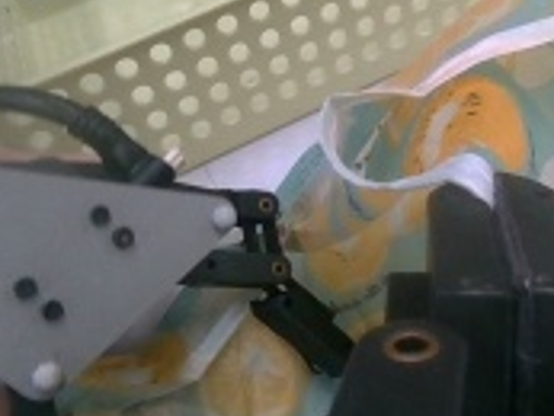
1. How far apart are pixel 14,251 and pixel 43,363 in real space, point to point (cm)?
2.8
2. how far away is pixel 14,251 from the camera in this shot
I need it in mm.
171
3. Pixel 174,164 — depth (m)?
0.344
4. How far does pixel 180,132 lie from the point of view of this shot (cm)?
33.6
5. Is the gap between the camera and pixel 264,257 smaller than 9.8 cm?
no
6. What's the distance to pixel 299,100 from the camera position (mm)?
347
